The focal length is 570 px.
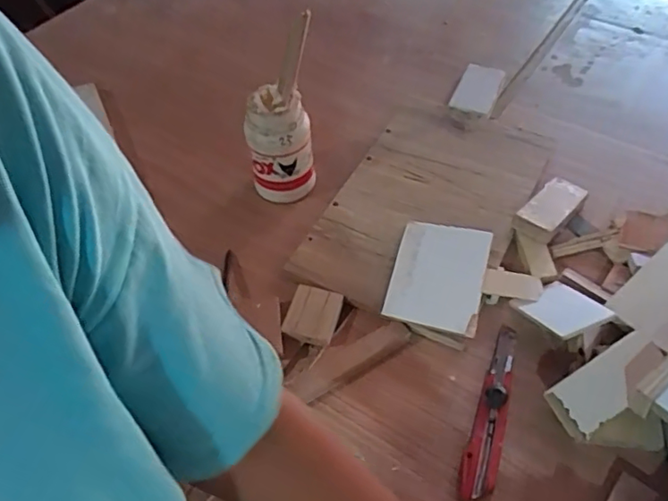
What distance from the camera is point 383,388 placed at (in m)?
0.585

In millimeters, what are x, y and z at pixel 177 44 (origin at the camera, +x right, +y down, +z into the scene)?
(-284, -375, 1064)

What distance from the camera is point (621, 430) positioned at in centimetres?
52.6

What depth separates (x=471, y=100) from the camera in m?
0.869

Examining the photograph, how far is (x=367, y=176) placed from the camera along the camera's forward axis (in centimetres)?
76.4

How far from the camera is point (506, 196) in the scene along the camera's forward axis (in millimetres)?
731

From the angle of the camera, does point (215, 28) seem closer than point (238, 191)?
No

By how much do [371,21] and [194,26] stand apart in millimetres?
336

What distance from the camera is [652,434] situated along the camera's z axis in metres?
0.525

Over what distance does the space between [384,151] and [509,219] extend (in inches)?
7.94

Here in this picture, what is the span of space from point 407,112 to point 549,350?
42.1cm

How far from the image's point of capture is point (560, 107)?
0.865 metres

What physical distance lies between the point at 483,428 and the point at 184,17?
0.978 m

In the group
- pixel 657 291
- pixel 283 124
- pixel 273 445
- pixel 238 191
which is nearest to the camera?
pixel 273 445

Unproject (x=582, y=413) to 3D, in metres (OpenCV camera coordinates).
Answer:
(0.228, 0.150, 0.513)

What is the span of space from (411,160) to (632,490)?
0.470 metres

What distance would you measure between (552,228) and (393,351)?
0.242 metres

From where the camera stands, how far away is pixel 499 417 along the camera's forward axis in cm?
55.1

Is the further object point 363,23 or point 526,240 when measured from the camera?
point 363,23

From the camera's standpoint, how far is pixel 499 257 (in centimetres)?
67.0

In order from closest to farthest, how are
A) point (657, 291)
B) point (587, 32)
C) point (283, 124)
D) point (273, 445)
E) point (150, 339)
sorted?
point (150, 339), point (273, 445), point (657, 291), point (283, 124), point (587, 32)

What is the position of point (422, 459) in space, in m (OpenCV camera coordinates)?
(0.084, 0.199, 0.540)

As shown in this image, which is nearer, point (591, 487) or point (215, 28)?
point (591, 487)
